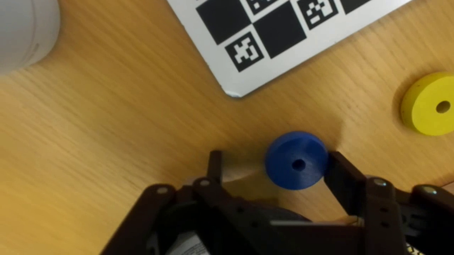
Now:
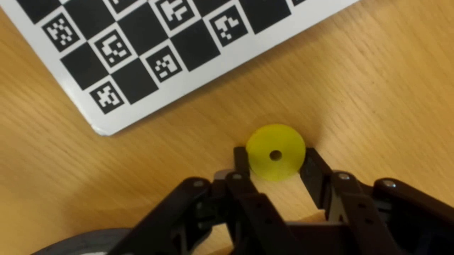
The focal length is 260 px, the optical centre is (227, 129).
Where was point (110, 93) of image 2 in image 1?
[248, 46]
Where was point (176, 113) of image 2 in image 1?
[314, 69]
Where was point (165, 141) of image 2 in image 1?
[296, 101]
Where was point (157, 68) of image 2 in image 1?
[309, 13]
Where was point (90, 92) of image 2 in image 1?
[226, 47]
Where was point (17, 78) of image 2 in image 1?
[137, 33]
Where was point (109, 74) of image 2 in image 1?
[251, 23]
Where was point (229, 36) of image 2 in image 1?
out of view
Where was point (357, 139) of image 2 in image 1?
out of view
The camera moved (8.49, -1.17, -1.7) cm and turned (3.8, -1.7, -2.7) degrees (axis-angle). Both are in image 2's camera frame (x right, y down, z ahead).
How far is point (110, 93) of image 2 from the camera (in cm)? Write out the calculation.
Same point in image 1: (248, 46)
Lens distortion: small
With the camera's turn undone = (248, 46) rotated by (-3.8, 1.7, 2.7) degrees = (259, 66)
Shift in x = 259 − 110 = 149 px
Pixels from centre = 259 − 227 = 32 px
Depth = (focal length × move right − pixels from centre × move ahead) / shift = (260 × 8.49 − 32 × (-1.7)) / 149 = (2207.4 − (-54.4)) / 149 = 2261.8 / 149 = 15.2 cm
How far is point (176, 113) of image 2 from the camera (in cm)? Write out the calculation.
Same point in image 1: (314, 69)
Lens distortion: small
With the camera's turn undone = (314, 69) rotated by (-3.8, 1.7, 2.7) degrees = (324, 91)
Shift in x = 324 − 176 = 148 px
Pixels from centre = 324 − 227 = 97 px
Depth = (focal length × move right − pixels from centre × move ahead) / shift = (260 × 8.49 − 97 × (-1.7)) / 148 = (2207.4 − (-164.9)) / 148 = 2372.3 / 148 = 16.0 cm
